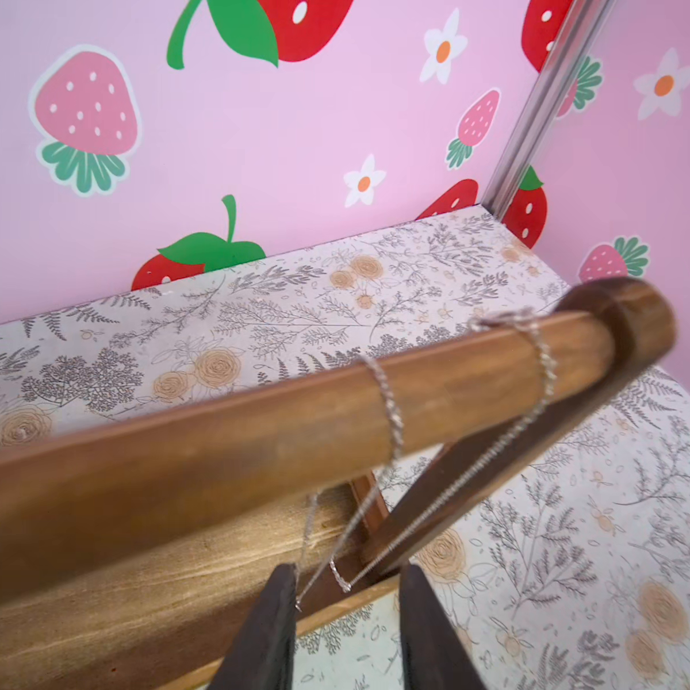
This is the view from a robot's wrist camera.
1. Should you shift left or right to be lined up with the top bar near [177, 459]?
Left.
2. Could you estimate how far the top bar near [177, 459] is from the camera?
5.0 cm.
